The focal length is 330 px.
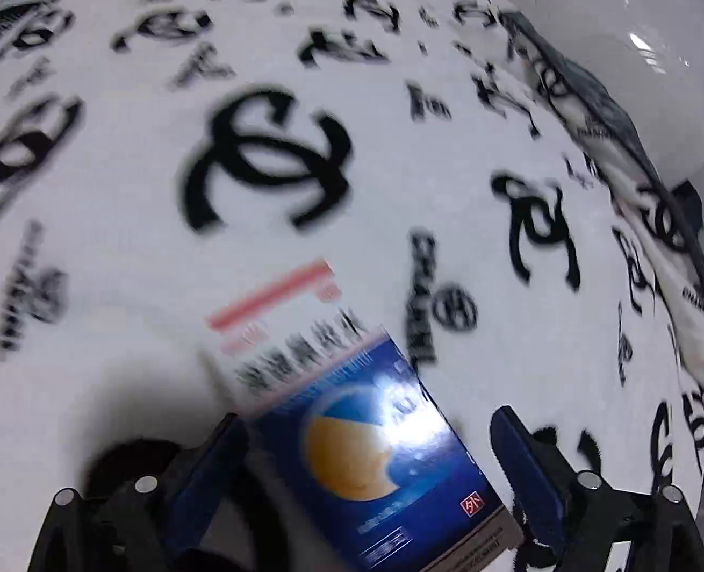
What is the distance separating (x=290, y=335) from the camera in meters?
0.095

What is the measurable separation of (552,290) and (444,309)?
3.61 inches

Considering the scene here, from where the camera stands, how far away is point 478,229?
0.595ft

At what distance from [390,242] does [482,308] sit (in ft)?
0.185

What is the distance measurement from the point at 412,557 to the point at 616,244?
1.109 feet

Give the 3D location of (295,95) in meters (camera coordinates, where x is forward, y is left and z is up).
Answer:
(0.190, 0.038, 0.126)

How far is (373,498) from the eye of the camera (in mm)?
77

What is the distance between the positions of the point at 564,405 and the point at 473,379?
2.70 inches

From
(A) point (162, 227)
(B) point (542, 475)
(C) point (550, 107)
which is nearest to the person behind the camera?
(B) point (542, 475)

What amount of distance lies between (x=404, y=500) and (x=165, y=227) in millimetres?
139

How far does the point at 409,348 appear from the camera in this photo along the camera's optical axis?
13.5 centimetres

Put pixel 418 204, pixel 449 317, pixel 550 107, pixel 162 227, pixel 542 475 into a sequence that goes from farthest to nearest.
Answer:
pixel 550 107
pixel 418 204
pixel 449 317
pixel 162 227
pixel 542 475

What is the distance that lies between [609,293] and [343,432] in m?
0.251

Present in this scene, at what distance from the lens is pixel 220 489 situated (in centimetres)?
7.8

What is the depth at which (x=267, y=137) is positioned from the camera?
0.546 ft

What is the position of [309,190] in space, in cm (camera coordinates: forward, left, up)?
(15.9, 2.1, 4.8)

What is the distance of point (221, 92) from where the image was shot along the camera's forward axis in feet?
0.585

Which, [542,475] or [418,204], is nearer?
[542,475]

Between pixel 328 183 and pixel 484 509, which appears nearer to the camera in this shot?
pixel 484 509

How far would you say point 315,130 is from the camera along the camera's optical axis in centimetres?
18.1

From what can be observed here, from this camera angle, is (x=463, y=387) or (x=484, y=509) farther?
(x=463, y=387)

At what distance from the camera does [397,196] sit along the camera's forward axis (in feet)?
0.567

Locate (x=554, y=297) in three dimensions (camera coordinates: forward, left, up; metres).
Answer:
(0.181, -0.128, -0.004)
